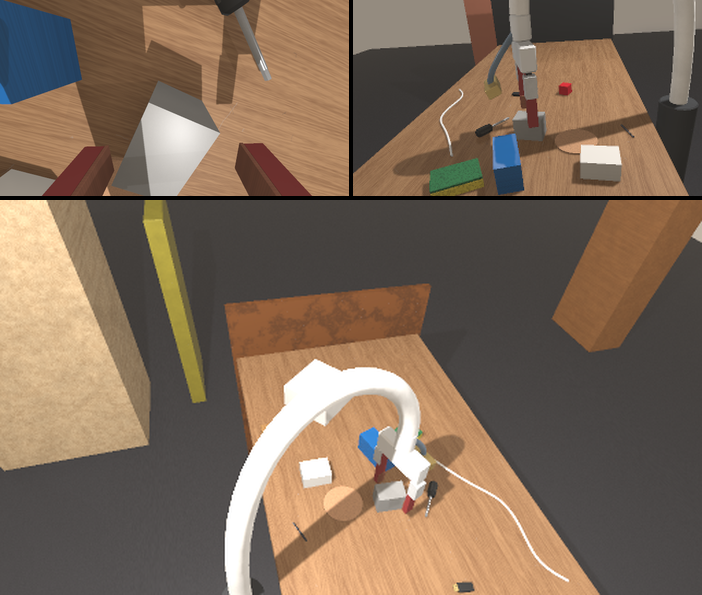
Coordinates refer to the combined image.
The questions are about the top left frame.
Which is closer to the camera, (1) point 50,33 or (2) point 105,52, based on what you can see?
(1) point 50,33

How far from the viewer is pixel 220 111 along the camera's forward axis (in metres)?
0.14

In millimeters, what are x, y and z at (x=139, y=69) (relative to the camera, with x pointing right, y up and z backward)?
(-31, 25, -121)

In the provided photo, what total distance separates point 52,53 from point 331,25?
0.21 m

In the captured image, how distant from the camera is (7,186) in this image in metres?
0.14

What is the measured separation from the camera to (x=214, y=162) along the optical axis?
0.16 m

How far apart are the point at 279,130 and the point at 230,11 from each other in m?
0.13

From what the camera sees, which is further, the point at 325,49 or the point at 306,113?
the point at 306,113

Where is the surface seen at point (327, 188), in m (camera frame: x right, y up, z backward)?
(0.193, -0.114, -0.174)

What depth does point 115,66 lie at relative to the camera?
0.392 ft

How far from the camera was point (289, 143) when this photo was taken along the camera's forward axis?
150mm

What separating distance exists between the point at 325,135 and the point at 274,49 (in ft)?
0.38

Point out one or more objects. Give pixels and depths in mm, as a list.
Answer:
- screwdriver (243, 21): 97 mm
- block (166, 143): 83 mm

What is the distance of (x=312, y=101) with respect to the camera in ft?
0.44

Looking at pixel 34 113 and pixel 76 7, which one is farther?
pixel 34 113

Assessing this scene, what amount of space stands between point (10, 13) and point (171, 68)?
3.76 inches

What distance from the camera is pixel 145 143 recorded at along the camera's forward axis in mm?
83

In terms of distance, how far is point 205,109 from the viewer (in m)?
0.11
